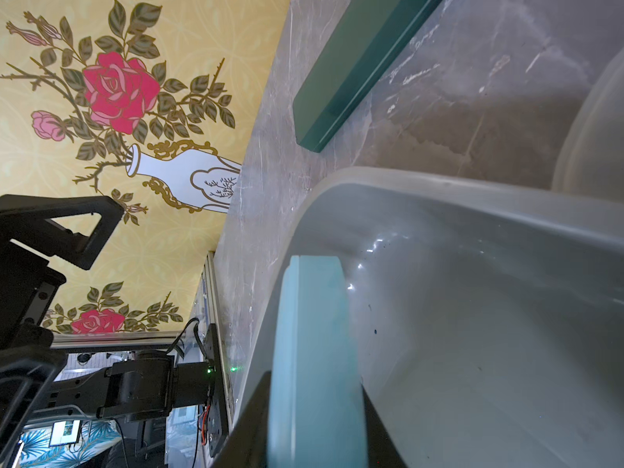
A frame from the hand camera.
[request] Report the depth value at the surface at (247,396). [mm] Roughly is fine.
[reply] 220
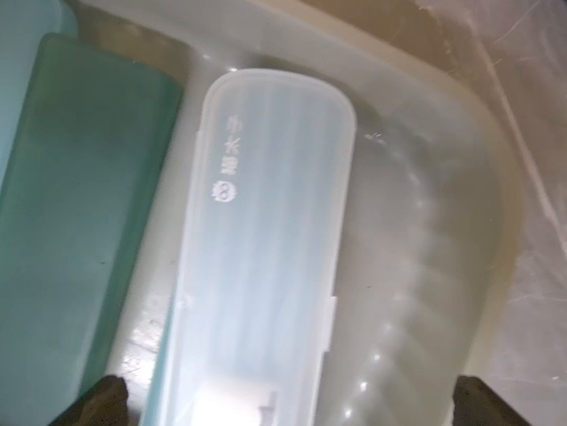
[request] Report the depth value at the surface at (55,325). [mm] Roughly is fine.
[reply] 189
